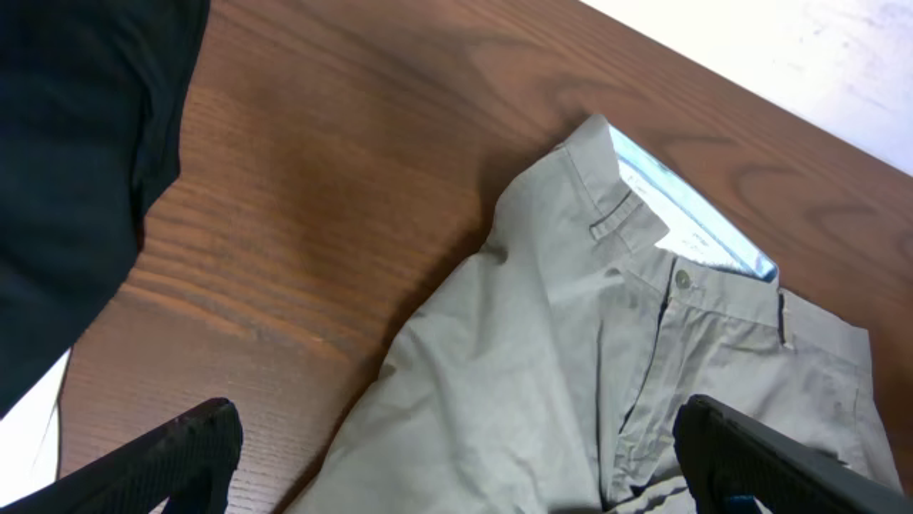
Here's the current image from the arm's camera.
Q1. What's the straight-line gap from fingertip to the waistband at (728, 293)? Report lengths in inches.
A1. 14.5in

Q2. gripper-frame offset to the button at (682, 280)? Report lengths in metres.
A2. 0.183m right, 0.112m down and 0.263m forward

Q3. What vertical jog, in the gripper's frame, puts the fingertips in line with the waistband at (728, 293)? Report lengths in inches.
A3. 4.9in down

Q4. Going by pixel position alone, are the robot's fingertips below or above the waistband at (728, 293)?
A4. below

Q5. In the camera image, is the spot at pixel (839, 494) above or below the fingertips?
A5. below

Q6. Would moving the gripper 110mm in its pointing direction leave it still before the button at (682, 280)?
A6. yes

